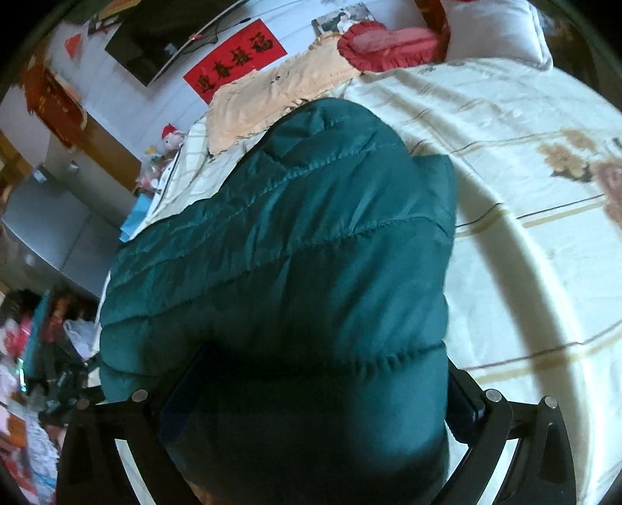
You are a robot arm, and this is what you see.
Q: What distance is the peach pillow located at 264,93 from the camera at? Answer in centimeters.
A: 68.1
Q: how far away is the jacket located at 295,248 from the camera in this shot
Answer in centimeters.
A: 9.1
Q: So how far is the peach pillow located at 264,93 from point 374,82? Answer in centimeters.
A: 51.8
